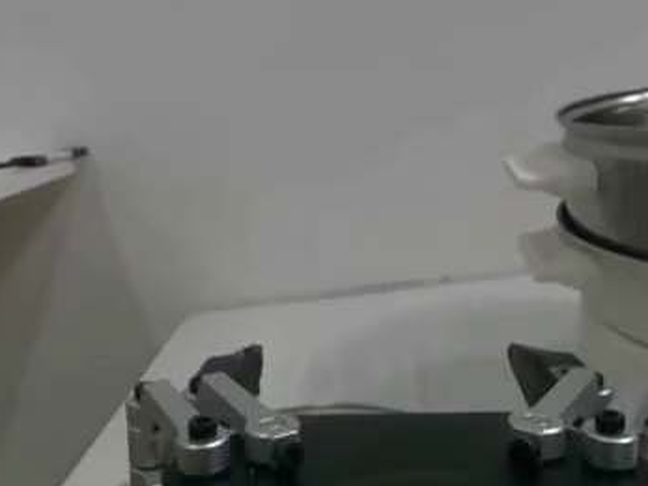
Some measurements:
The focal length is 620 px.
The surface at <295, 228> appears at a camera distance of 74.3 cm.
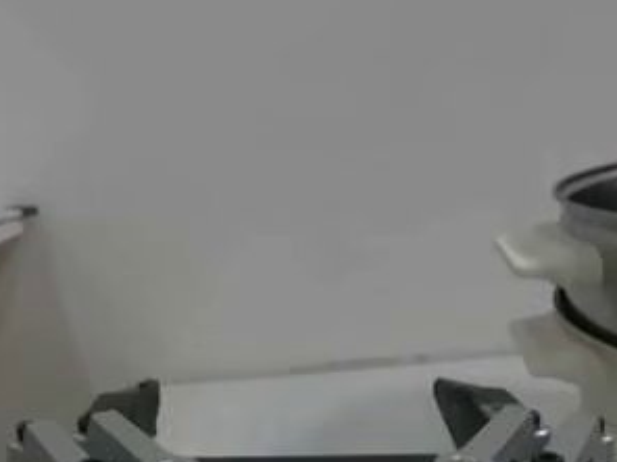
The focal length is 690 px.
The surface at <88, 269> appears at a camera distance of 75.2 cm.
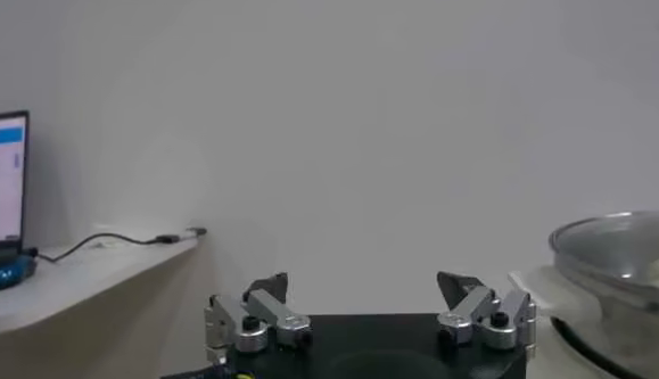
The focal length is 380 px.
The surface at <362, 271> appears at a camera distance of 64.7 cm.
